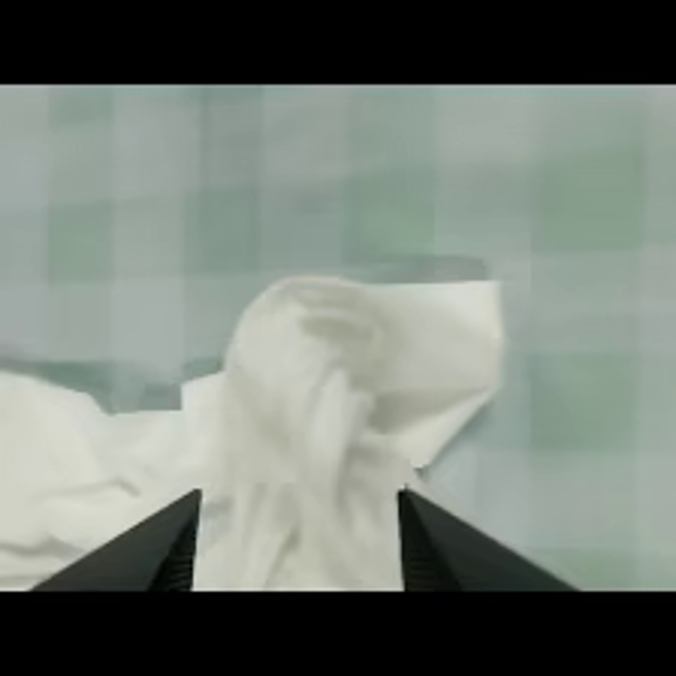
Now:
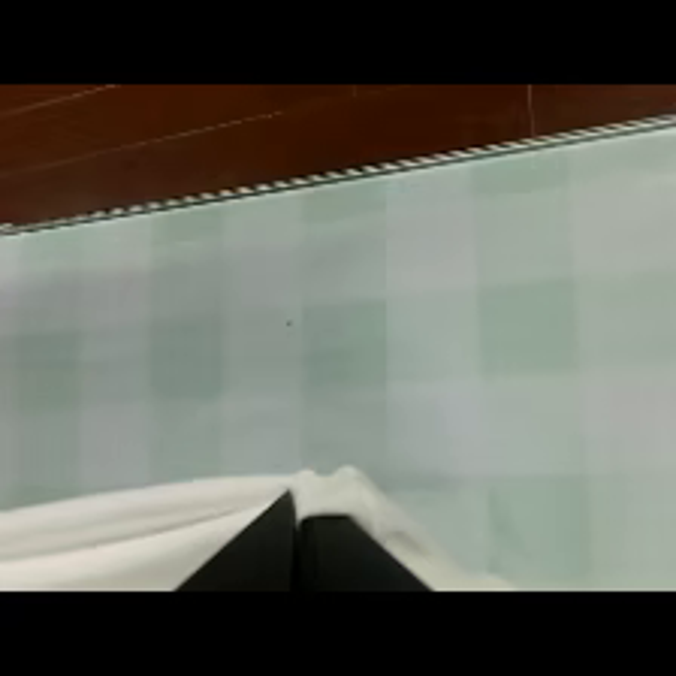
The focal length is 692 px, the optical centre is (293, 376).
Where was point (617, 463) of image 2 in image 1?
out of view
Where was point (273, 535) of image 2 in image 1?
on the gripper
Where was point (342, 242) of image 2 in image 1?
out of view
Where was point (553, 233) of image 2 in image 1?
out of view
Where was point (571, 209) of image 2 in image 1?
out of view
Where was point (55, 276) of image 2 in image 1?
out of view
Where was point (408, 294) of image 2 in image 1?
out of view
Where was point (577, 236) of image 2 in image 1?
out of view
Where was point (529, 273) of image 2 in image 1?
out of view
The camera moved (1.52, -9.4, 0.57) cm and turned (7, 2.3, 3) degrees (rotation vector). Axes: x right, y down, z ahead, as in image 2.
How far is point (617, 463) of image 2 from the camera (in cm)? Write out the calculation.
In image 1: out of view, so can't triangulate
Estimated depth ≈ 27.2 cm
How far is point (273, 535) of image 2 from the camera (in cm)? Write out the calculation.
In image 1: it moves with the camera, so can't triangulate
Estimated depth ≈ 15.9 cm
